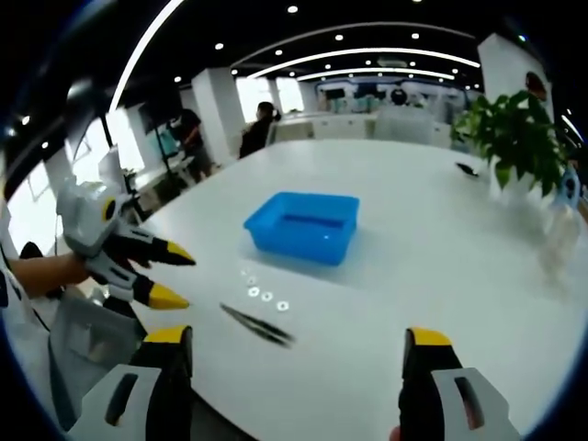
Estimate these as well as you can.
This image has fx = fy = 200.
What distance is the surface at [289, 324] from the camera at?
Around 21.9 centimeters.
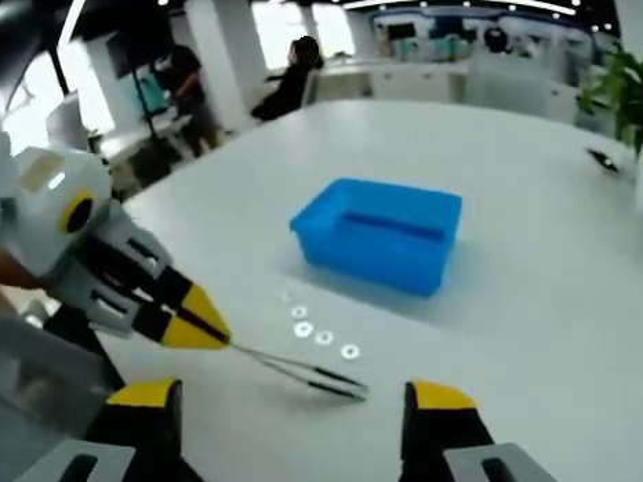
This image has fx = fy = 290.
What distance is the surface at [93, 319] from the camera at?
Around 13.6 centimeters.
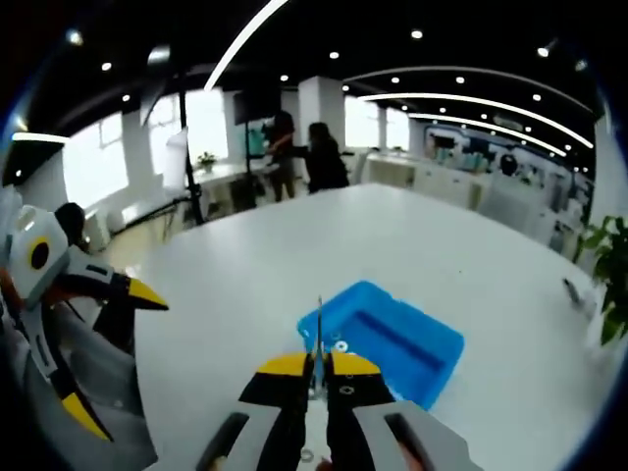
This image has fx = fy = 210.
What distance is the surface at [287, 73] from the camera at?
Around 298.0 centimeters.
